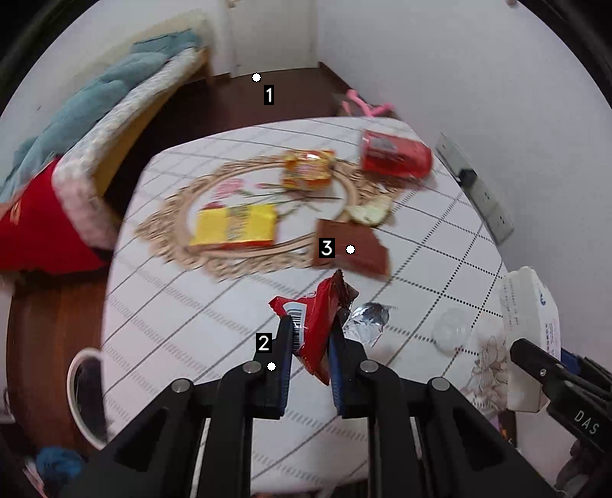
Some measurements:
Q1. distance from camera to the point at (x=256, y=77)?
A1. 172.6 centimeters

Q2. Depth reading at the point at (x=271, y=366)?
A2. 7.7 centimeters

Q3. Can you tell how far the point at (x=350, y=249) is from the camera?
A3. 25.2 centimeters

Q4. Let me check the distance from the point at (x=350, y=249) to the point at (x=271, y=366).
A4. 19.1 centimeters

